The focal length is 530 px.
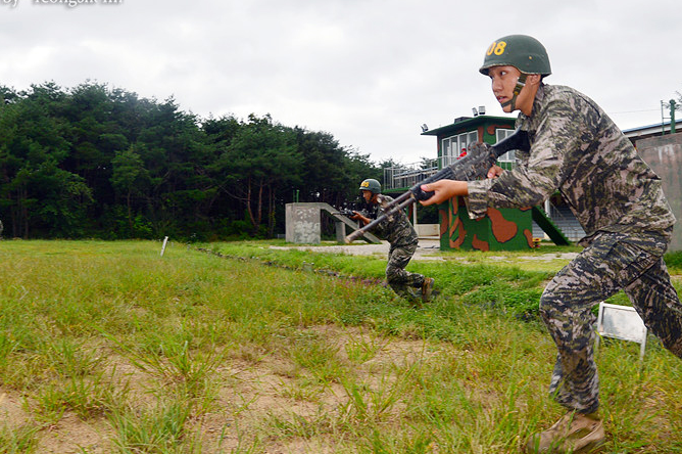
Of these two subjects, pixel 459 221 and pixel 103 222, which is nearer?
pixel 459 221

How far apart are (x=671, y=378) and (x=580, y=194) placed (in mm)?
1399

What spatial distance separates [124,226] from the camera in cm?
3886

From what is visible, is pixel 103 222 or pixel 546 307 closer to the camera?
pixel 546 307

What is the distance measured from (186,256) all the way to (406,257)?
10719mm

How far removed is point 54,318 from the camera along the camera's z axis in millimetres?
4871

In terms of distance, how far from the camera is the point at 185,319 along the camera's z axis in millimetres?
5048

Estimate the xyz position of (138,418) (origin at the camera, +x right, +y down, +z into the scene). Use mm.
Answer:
(-987, 941, 2671)

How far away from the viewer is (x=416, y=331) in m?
5.01

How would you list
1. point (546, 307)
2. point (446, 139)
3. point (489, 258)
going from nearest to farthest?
point (546, 307), point (489, 258), point (446, 139)

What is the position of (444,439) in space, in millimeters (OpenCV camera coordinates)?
(450, 918, 2249)

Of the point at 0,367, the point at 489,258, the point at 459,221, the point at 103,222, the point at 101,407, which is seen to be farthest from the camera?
the point at 103,222

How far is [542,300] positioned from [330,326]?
3.27m

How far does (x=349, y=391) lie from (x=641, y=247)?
1.70 meters

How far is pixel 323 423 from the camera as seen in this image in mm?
2695

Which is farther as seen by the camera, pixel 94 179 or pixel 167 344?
pixel 94 179

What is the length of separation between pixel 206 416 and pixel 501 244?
1556cm

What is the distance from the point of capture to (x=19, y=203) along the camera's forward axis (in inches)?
1433

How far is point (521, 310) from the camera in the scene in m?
5.75

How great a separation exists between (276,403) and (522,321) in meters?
3.08

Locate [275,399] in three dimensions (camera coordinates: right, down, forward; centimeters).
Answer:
(-38, 102, 315)

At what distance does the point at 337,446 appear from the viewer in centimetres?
235

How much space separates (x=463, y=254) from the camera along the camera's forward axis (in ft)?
51.8
